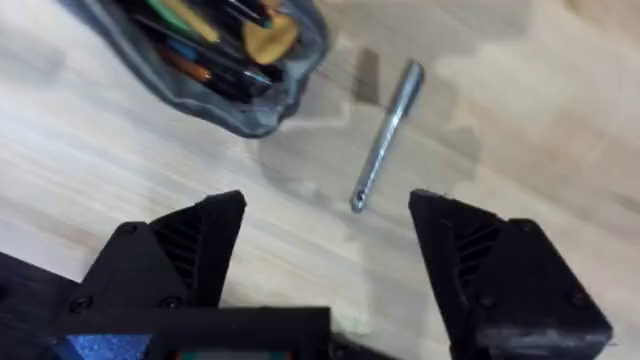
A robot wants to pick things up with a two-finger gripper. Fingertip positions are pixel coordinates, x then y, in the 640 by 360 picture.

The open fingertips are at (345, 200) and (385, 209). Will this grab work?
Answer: No

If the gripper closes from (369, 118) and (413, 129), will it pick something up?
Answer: Yes

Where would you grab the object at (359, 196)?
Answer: [[367, 134], [400, 146]]

